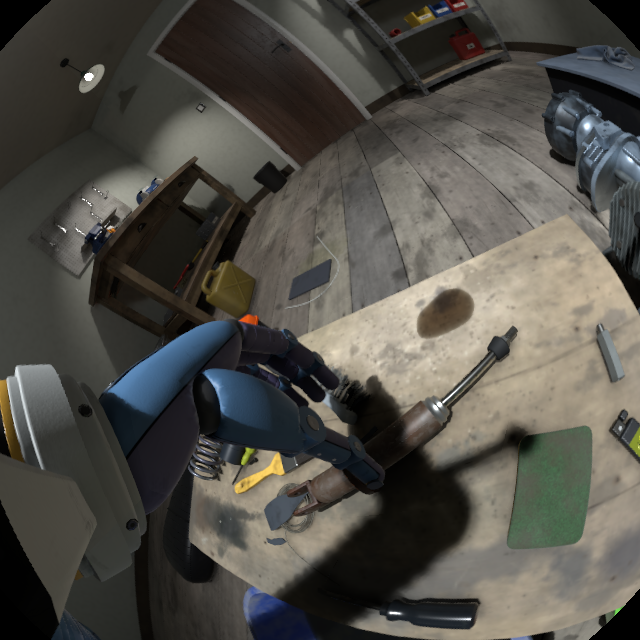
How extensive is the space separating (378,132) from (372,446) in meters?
1.849

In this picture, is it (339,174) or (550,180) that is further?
(339,174)

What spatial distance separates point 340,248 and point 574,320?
2.801ft

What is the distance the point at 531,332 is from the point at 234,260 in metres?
2.047

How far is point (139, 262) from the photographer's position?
5.777 feet

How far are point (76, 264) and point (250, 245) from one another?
146.2cm

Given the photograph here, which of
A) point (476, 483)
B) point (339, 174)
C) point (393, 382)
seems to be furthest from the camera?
point (339, 174)

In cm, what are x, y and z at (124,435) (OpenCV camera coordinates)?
(-5.0, 3.0, 4.6)

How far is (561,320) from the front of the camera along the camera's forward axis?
167mm

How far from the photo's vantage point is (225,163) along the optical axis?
7.043 feet

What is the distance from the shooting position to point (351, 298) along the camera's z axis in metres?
0.770

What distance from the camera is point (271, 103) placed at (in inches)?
62.60

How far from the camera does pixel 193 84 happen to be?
131.9 centimetres

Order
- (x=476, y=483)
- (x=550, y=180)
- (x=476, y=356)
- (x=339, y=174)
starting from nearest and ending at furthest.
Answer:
1. (x=476, y=483)
2. (x=476, y=356)
3. (x=550, y=180)
4. (x=339, y=174)

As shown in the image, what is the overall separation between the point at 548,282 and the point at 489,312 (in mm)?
81

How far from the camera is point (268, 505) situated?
29.2cm

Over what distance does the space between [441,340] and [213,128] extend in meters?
2.720

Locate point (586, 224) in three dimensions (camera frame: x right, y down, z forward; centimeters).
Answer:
(62.4, -22.4, 31.7)

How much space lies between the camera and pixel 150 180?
6.682ft

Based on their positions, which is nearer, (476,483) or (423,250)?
(476,483)

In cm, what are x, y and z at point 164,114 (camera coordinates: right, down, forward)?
(-156.0, -206.2, 157.6)

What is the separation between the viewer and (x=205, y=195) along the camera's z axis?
2444 mm

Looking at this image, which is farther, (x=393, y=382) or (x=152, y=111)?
(x=152, y=111)
